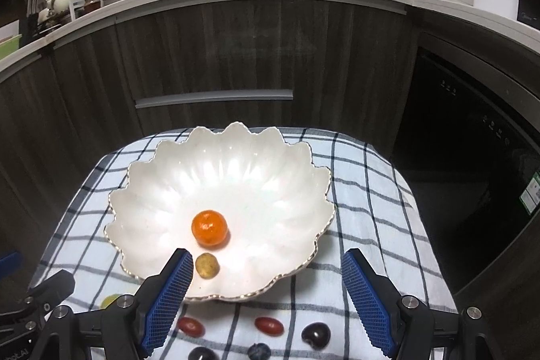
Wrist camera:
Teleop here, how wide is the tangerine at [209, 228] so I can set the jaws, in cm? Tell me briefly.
The tangerine at [209, 228] measures 4.3 centimetres across.
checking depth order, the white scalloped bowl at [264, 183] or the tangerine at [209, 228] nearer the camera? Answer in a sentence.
In the depth comparison of the white scalloped bowl at [264, 183] and the tangerine at [209, 228], the closer one is the tangerine.
